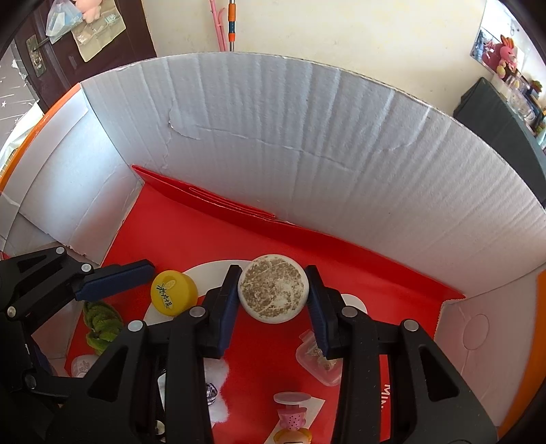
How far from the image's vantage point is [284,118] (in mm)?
64

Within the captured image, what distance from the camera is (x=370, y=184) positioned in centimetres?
7.0

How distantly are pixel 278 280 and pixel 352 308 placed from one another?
1.40 inches

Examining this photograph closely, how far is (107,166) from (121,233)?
5.5 centimetres

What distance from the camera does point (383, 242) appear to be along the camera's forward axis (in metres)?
0.093

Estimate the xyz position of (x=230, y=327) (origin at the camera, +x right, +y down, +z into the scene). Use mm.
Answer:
(-17, 47, 81)

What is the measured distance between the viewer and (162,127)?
8.9 cm

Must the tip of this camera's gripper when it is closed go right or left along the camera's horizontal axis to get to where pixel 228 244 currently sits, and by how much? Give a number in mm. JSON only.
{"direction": "left", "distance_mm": 29}

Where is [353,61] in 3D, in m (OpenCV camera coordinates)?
(0.375, -0.717, 0.718)

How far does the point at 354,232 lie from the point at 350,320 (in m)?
0.043

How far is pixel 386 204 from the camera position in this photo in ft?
0.241

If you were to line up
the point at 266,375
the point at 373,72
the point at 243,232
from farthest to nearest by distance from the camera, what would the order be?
the point at 373,72
the point at 243,232
the point at 266,375

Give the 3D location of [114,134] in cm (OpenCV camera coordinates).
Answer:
(-10.5, -5.6, 10.4)

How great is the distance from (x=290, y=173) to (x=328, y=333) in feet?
0.212

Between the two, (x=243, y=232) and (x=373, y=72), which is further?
(x=373, y=72)

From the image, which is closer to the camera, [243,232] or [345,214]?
[345,214]

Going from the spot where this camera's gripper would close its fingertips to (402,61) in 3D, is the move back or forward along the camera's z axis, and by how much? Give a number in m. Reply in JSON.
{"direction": "forward", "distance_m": 0.467}

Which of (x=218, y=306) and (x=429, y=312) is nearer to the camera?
(x=218, y=306)

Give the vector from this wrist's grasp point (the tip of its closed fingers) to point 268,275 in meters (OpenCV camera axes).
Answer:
(-0.003, -0.010, -0.033)

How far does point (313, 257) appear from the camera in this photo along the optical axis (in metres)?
0.127

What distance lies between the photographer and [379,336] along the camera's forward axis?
0.063 m

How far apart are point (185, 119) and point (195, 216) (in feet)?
0.256

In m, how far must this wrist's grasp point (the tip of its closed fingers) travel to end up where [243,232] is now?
0.034

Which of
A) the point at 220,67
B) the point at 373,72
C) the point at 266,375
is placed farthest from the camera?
the point at 373,72

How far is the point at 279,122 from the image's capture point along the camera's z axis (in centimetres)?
6.7

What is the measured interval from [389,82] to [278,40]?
22.05 inches

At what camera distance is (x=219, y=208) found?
12.6 centimetres
